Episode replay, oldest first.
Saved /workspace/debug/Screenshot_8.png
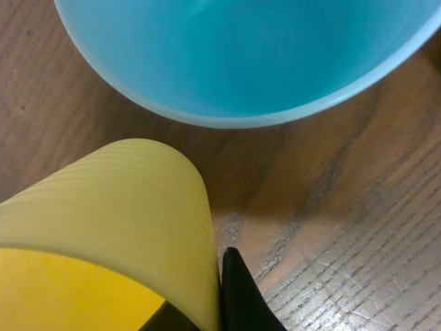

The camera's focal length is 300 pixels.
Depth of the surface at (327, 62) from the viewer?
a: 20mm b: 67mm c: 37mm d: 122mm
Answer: d
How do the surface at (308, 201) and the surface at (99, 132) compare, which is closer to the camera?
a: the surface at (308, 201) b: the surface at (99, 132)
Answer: a
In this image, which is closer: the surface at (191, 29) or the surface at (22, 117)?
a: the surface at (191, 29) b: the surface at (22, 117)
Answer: a
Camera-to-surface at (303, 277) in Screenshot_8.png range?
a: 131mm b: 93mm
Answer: a
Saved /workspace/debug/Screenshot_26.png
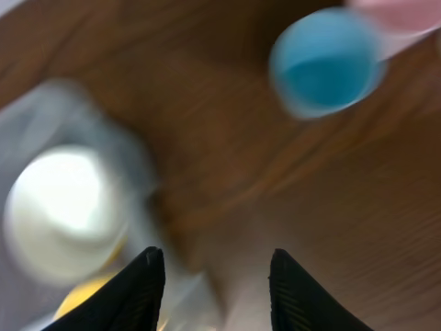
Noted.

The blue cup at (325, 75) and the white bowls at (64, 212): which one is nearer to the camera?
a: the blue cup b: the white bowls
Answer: a
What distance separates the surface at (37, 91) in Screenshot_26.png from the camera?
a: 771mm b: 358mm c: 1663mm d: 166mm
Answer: b
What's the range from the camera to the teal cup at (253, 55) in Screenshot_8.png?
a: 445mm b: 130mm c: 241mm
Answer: b
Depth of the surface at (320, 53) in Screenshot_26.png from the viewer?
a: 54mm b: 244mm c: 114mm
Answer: b
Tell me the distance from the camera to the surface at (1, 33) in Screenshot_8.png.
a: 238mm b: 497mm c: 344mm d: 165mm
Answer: d
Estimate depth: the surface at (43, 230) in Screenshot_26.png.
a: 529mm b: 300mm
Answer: b
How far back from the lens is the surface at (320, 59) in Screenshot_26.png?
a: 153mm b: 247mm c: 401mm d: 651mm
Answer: b
